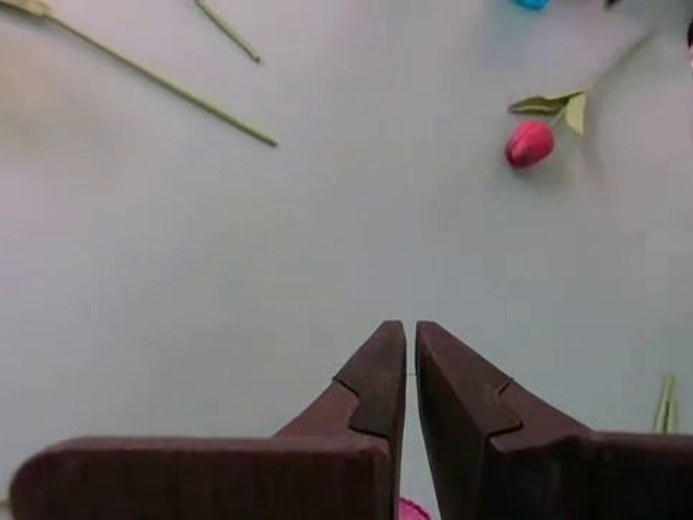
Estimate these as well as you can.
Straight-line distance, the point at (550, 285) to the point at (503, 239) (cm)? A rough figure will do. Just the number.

5

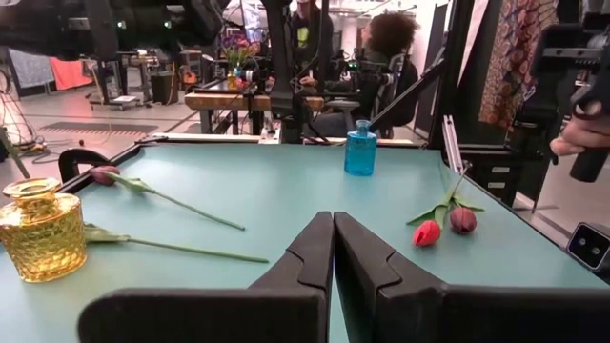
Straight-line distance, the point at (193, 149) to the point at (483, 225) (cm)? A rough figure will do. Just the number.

63

